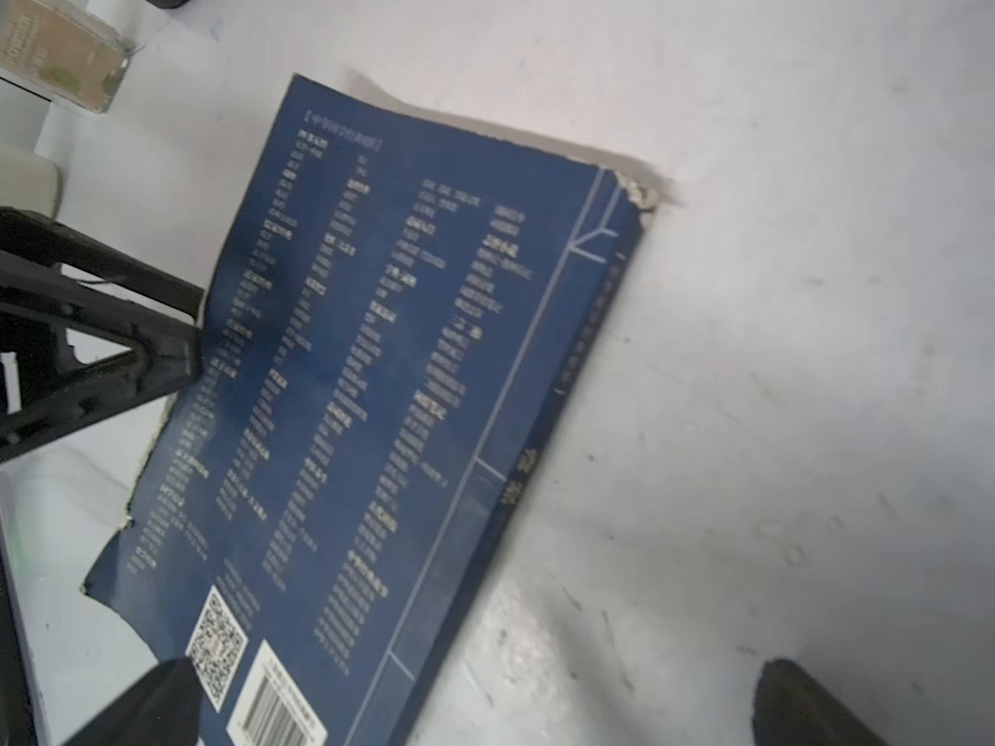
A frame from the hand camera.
### Looking at the image, how far left or right of the fingertips is the barcode at column 279, row 736?
5.4cm to the left

### Looking at the image, how far left or right of the fingertips is the blue book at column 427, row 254?
1.4cm to the left

